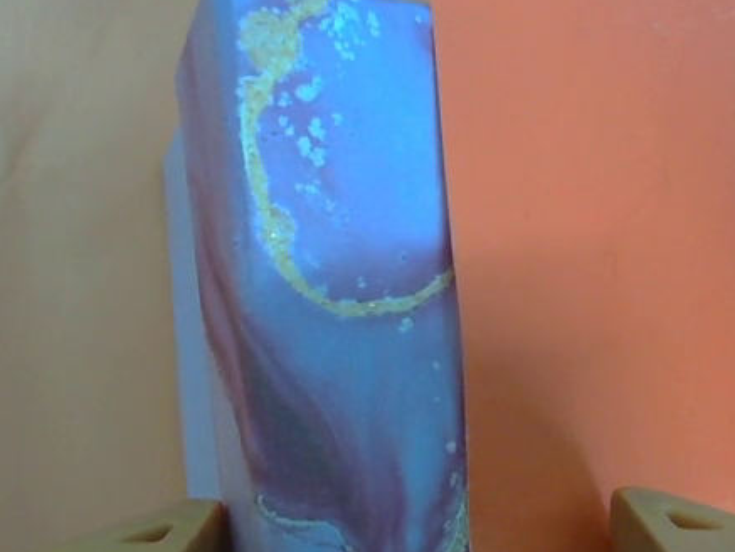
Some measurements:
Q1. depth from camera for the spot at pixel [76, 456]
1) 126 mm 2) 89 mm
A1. 1

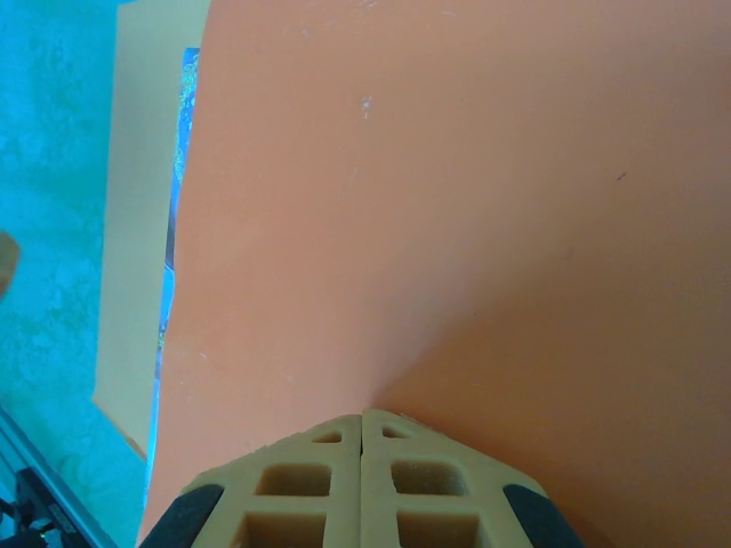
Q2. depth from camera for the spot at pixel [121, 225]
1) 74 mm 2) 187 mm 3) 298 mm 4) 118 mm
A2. 3

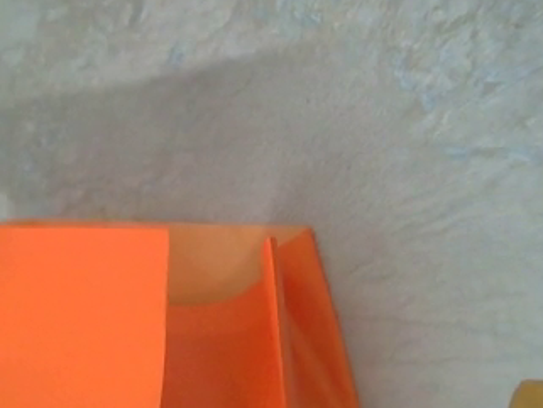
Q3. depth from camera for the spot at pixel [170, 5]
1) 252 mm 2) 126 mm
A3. 1

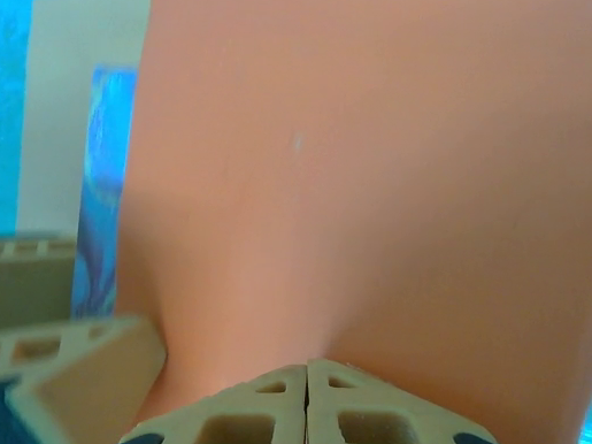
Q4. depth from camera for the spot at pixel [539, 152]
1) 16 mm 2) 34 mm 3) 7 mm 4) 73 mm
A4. 4

